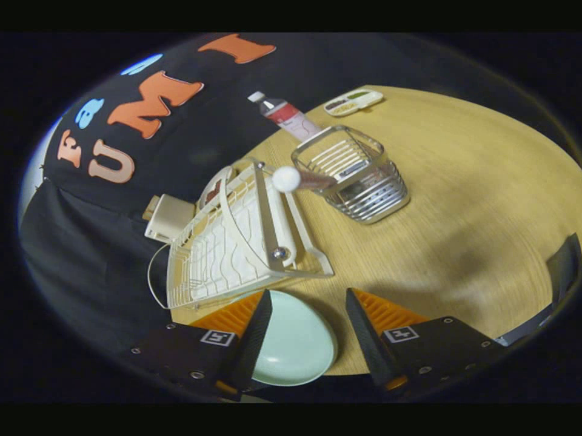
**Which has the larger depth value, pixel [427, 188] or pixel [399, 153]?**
pixel [399, 153]

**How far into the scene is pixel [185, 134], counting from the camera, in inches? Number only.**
25.4

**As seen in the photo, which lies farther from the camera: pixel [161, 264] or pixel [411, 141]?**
pixel [161, 264]

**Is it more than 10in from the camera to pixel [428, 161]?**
nope

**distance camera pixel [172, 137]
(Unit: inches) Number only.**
25.0

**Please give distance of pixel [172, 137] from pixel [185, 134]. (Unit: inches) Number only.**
2.3

